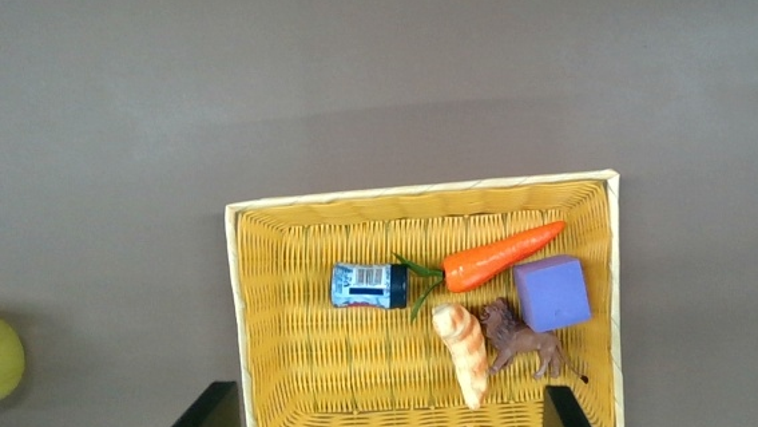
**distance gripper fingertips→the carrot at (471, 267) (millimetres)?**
374 millimetres

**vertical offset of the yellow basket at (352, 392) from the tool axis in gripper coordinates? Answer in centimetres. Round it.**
Down 19 centimetres

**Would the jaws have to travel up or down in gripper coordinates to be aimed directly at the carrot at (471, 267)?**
Down

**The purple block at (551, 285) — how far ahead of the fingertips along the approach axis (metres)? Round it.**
0.34 metres

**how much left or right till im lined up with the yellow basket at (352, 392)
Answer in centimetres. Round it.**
Left 7 centimetres

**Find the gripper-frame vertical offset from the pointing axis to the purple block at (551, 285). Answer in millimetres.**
Down 56 millimetres

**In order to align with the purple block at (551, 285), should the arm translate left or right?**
Right

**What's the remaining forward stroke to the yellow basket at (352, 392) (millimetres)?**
389 millimetres

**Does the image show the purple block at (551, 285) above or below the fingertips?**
Above

